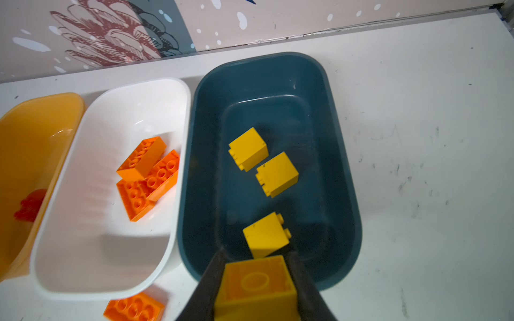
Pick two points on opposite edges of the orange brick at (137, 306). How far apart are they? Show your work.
Actual span ~ 7.0 cm
Edges: (106, 306), (164, 306)
Span in the image = 164 - 106 = 58 px
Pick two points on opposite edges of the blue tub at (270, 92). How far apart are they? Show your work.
Actual span ~ 16.6 cm
Edges: (185, 161), (350, 174)
Span in the image = sqrt((350 - 185)**2 + (174 - 161)**2) = 166 px
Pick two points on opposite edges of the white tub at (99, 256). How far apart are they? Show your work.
Actual span ~ 24.8 cm
Edges: (101, 299), (118, 88)
Span in the image = sqrt((118 - 101)**2 + (299 - 88)**2) = 212 px
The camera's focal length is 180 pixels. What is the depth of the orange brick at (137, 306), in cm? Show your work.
Depth = focal length * actual span / span in the image = 180 * 7.0 / 58 = 21.7 cm
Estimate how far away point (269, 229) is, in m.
0.188
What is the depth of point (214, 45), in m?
0.386
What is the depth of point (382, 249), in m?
0.193
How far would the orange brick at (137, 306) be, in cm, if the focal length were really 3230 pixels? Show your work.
Depth = focal length * actual span / span in the image = 3230 * 7.0 / 58 = 389.8 cm
